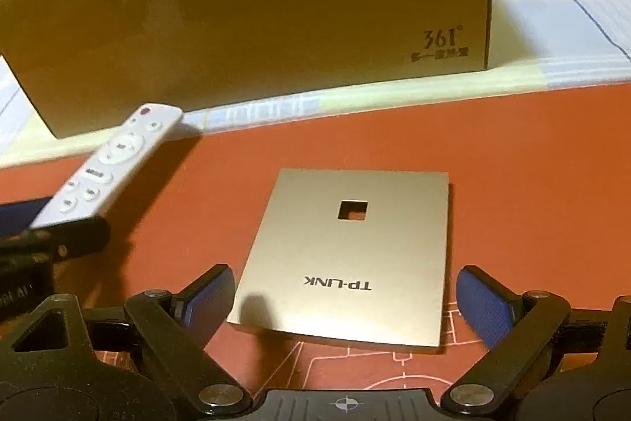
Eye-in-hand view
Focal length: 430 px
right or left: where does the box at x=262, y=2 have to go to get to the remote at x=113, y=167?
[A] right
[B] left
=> B
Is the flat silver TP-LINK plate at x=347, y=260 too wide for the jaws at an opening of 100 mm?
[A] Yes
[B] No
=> B
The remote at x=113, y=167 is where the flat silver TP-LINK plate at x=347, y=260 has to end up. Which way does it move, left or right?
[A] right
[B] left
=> B
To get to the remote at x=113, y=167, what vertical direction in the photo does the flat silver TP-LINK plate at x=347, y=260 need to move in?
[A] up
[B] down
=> A
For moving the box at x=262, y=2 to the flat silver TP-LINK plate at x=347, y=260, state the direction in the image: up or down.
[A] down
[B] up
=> A
